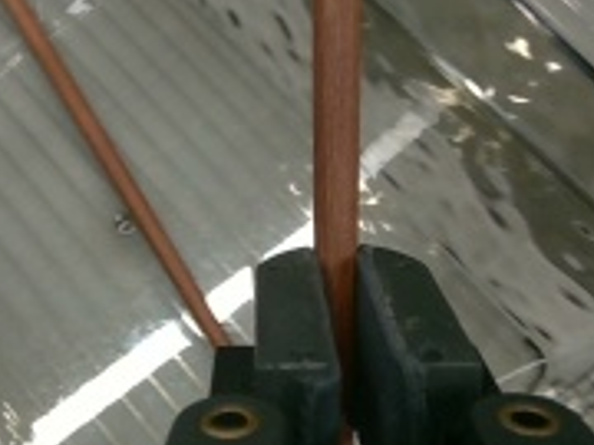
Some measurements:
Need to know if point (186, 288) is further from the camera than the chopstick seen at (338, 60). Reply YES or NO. YES
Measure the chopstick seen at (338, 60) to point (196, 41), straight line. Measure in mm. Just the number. 191
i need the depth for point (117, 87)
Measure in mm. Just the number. 257
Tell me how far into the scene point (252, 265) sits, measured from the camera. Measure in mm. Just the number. 235
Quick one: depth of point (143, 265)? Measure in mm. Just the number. 232
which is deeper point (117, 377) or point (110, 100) point (110, 100)
